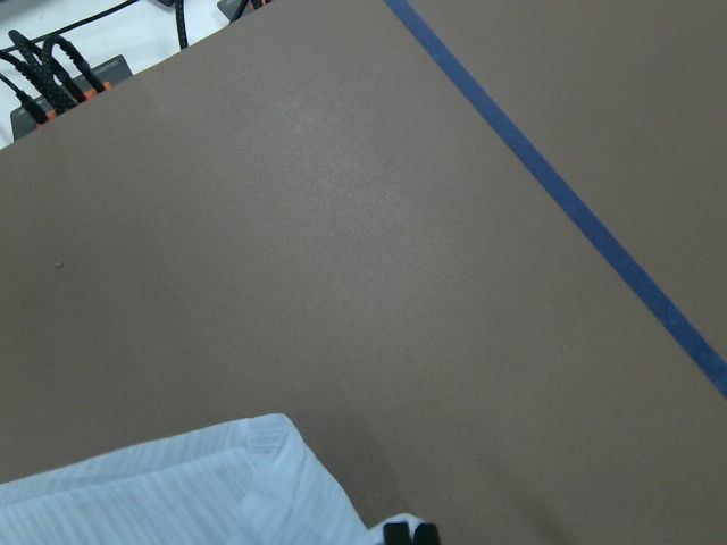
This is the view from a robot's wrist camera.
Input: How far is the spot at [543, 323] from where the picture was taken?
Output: Maybe 22.5 cm.
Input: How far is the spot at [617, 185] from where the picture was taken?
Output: Maybe 24.4 cm.
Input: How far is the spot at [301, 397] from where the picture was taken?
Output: Maybe 22.1 cm.
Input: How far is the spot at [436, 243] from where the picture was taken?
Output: Maybe 24.0 cm.
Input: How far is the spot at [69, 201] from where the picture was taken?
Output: Maybe 25.9 cm.
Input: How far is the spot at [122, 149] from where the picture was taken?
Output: Maybe 26.7 cm.
